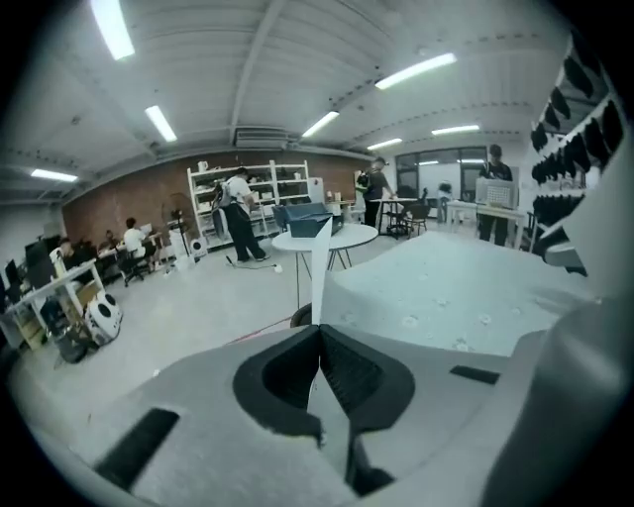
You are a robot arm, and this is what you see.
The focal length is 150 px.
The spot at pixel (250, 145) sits 10.8 feet from the camera.
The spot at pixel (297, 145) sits 12.7 feet from the camera.
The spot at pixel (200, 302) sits 4.5 feet from the camera.
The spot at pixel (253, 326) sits 3.5 feet from the camera.
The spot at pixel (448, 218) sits 4.2 feet from the camera.
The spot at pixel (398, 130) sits 11.2 feet from the camera.
